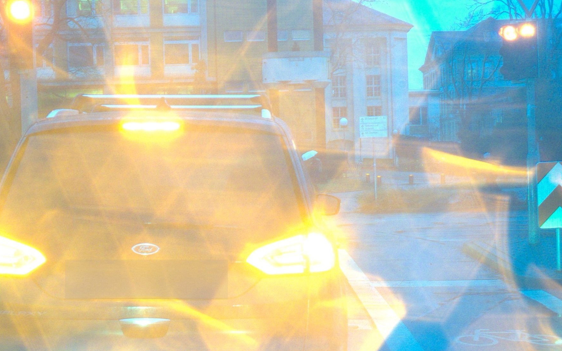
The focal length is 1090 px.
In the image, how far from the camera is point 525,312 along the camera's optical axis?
12.4 m

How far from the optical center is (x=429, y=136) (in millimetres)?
12762

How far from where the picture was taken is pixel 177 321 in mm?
4706

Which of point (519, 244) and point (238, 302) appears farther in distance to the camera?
point (519, 244)

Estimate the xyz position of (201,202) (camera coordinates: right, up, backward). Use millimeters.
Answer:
(-345, -118, -4755)

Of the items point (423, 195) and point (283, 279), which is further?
point (423, 195)

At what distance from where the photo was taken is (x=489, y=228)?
12515mm

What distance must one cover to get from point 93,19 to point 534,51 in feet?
16.8

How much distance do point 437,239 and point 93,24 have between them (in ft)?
15.4

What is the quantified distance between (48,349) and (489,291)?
850cm

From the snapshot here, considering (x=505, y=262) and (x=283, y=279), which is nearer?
(x=283, y=279)

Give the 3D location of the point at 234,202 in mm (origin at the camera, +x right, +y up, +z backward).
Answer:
(-202, -118, -4768)

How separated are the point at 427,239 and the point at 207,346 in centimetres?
822

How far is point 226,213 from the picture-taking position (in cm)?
478

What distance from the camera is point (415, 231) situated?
12625 mm

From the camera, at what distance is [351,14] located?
15.7 meters

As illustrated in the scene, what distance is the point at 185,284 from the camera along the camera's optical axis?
4.71 meters

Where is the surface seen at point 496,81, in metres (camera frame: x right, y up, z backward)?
(2.47, 1.07, -12.50)

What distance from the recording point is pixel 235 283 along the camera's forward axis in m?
4.73

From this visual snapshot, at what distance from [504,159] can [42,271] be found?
28.2 feet

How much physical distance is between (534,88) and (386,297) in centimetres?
290
